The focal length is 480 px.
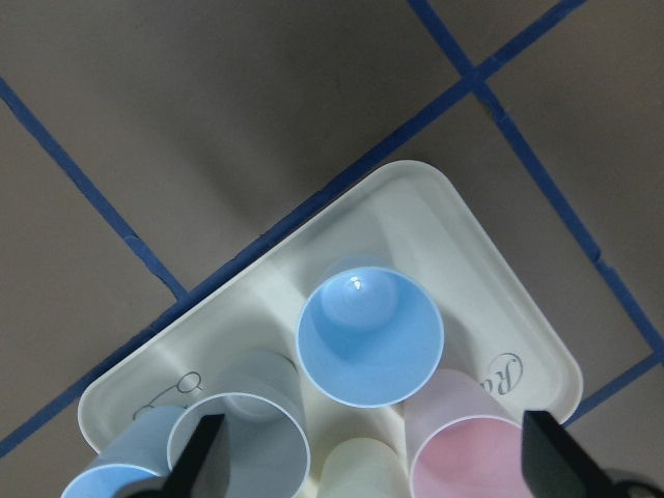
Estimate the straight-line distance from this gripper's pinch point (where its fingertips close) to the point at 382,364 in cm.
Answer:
12.7

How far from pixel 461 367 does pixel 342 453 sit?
10.2 cm

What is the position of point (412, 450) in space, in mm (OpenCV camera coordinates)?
(43, 112, 269)

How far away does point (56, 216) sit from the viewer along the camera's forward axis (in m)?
0.318

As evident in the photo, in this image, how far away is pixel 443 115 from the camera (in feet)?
1.023

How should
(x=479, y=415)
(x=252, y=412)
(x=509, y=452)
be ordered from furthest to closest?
(x=252, y=412)
(x=509, y=452)
(x=479, y=415)

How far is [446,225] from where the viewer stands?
1.057 feet

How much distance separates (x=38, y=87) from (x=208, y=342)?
0.197m

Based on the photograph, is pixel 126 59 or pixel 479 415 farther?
pixel 126 59

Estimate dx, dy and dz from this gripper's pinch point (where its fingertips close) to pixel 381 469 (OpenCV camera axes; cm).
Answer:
(1.7, 7.9, 14.1)

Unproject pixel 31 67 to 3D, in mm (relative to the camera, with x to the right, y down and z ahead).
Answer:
(-191, -115, 301)

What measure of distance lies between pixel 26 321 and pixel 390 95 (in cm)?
28.9

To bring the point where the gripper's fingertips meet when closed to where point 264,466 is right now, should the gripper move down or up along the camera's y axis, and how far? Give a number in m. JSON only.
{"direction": "down", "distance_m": 0.073}

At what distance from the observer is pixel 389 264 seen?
0.327 m

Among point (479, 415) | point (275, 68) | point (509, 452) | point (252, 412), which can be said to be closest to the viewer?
point (479, 415)

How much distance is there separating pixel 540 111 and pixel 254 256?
0.690 ft

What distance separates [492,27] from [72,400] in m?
0.380

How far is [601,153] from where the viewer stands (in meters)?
0.318

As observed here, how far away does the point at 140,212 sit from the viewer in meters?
0.318

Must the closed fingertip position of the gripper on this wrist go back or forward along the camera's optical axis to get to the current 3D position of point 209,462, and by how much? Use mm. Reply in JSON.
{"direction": "back", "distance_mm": 37}

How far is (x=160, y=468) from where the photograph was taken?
0.847 ft

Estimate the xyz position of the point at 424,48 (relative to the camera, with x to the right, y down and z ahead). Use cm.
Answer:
(5.7, -12.8, 30.4)

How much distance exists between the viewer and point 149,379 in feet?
1.108

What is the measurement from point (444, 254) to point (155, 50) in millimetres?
228

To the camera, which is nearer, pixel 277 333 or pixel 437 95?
pixel 437 95

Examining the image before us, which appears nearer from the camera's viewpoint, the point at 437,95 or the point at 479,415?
the point at 479,415

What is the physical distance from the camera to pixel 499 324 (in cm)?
33.7
